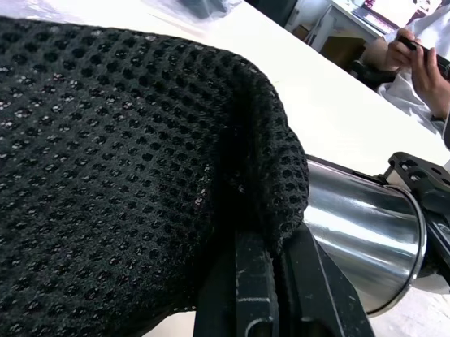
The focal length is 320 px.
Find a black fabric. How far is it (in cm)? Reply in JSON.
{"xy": [129, 146], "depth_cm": 8.0}
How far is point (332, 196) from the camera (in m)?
0.114
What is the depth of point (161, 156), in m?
0.084
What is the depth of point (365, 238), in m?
0.113
